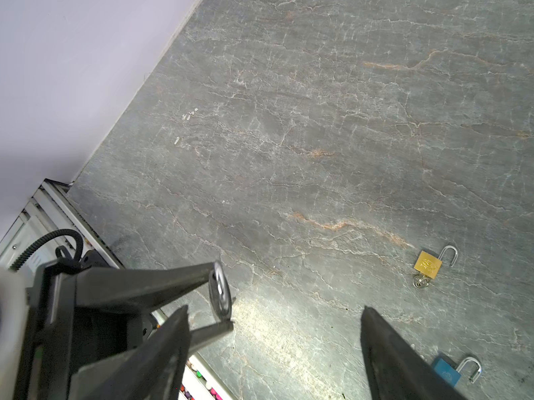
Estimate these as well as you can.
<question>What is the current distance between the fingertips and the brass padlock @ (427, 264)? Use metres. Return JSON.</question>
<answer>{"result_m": 0.275}</answer>
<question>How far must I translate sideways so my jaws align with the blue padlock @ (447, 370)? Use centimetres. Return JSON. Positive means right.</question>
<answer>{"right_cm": 20.1}</answer>
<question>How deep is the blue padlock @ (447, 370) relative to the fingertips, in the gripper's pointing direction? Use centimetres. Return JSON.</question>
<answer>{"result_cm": 8.0}</answer>
